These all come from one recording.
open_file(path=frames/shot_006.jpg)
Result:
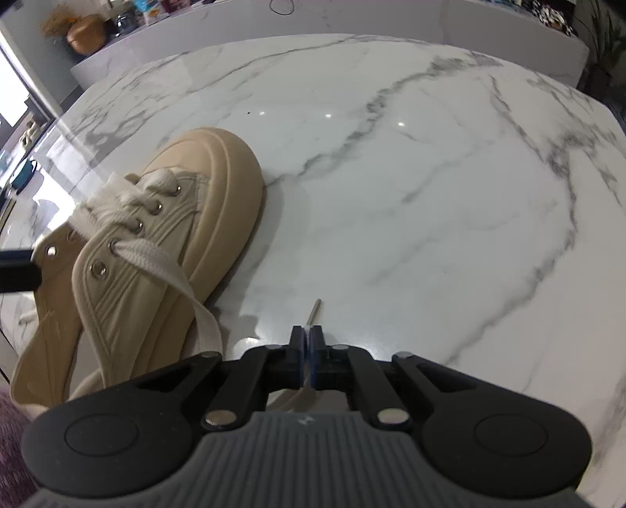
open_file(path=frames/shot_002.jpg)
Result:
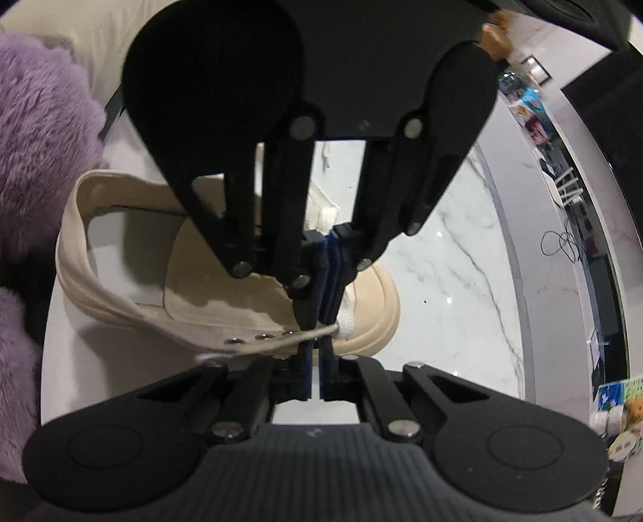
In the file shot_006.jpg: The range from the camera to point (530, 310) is 15.3 cm.
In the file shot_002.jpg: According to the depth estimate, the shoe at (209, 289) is 17.2 cm from the camera.
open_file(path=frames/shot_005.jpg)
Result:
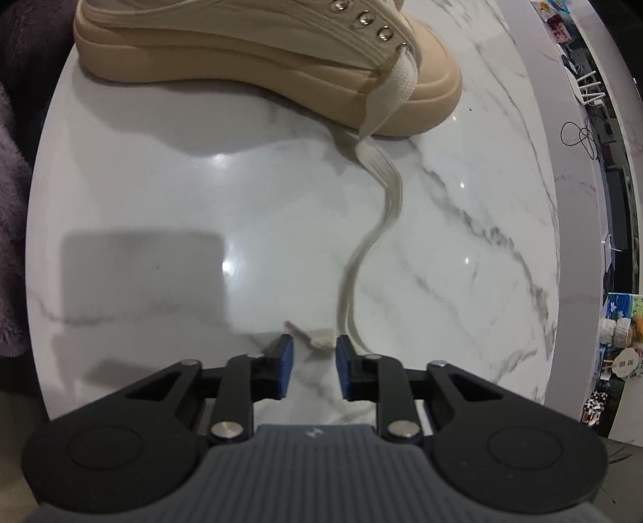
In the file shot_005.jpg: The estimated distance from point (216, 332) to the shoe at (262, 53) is 14.7 cm.
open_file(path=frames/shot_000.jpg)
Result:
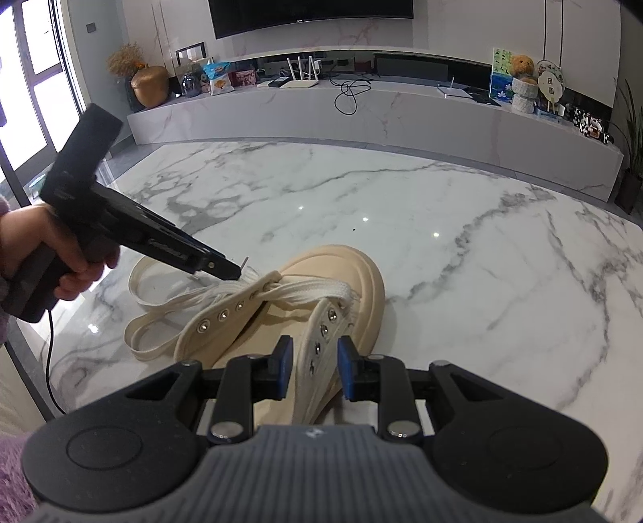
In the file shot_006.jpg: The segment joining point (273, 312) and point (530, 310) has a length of 17.4 cm.
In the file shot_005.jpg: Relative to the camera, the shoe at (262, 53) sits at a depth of 11.7 cm.
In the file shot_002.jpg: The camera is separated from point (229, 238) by 9.0 cm.
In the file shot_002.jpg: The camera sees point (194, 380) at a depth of 8.2 cm.
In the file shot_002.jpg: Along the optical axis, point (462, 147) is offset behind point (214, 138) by 3.8 cm.
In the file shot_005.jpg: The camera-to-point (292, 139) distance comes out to 17.1 cm.
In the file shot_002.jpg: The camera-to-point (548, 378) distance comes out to 101.7 cm.
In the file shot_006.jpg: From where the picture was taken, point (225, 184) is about 17.0 cm away.
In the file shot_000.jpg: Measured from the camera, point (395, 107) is 128.9 cm away.
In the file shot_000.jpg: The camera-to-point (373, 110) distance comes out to 134.5 cm.
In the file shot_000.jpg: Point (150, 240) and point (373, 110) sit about 145.8 cm from each other.
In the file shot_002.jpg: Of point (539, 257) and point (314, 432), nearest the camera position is point (314, 432).
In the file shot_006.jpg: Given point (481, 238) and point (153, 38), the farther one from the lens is point (153, 38).
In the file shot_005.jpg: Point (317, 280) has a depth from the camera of 18.0 cm.
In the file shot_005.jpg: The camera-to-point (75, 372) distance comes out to 12.0 cm.
